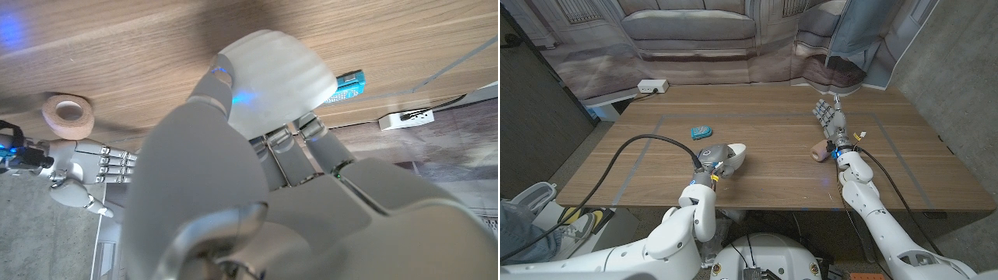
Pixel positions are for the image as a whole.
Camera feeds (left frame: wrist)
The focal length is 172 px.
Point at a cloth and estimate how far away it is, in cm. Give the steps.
Position in the image: (351, 81)
Edges: (340, 76), (347, 97)
Apparent size = sqrt((347 - 340)**2 + (97 - 76)**2) = 22 px
Real size ~ 4.1 cm
Depth = focal length * real size / apparent size = 172 * 4.1 / 22 = 32.1 cm
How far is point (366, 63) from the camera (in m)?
0.30
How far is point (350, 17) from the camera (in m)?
0.20
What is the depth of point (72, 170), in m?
0.34
